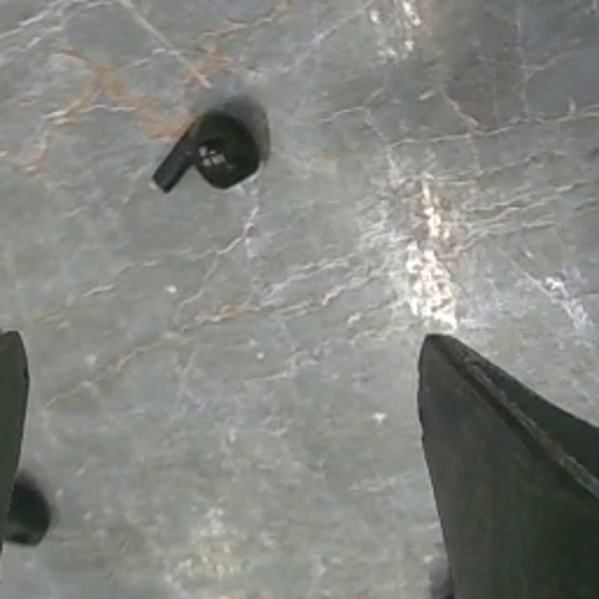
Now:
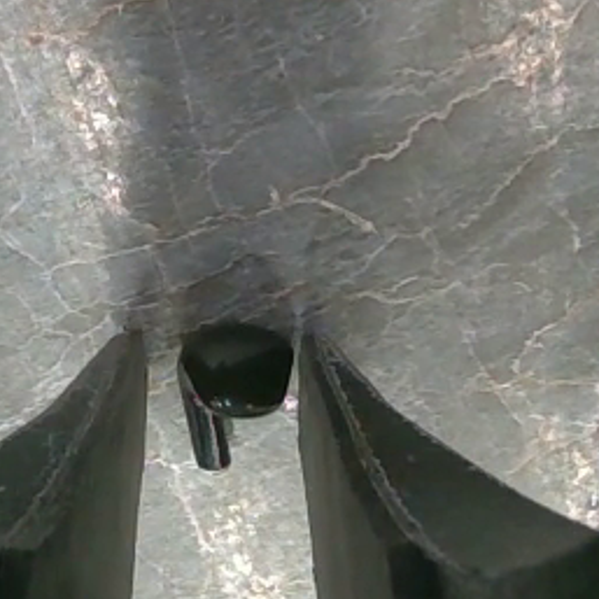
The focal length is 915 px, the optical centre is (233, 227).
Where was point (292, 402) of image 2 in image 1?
[557, 282]
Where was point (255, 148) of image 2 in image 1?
[563, 67]
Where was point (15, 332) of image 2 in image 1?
[355, 190]
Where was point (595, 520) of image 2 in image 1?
out of view
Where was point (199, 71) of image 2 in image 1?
[531, 4]
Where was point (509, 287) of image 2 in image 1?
out of view
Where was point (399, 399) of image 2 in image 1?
out of view
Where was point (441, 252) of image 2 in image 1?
out of view
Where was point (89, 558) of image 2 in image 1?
on the gripper
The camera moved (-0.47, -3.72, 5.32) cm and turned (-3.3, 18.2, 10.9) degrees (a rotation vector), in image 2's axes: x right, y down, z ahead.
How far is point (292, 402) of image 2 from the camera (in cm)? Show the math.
In image 1: (557, 282)
Lens distortion: small
Corrected for the turn = (557, 282) rotated by (3.3, -18.2, -10.9) degrees = (255, 196)
Shift in y = 196 - 402 = -206 px
Pixels from centre = 196 - 227 = -31 px
Depth = (focal length * move down - pixels from centre * move ahead) / shift = (915 * (-3.72) - (-31) * 5.32) / (-206) = (-3403.8 - (-164.92)) / (-206) = -3238.88 / (-206) = 15.7 cm
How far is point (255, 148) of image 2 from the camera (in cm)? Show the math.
In image 1: (563, 67)
Lens distortion: small
Corrected for the turn = (563, 67) rotated by (3.3, -18.2, -10.9) degrees = (224, -8)
Shift in y = -8 - 148 = -156 px
Pixels from centre = -8 - 227 = -235 px
Depth = (focal length * move down - pixels from centre * move ahead) / shift = (915 * (-3.72) - (-235) * 5.32) / (-156) = (-3403.8 - (-1250.2)) / (-156) = -2153.6 / (-156) = 13.8 cm
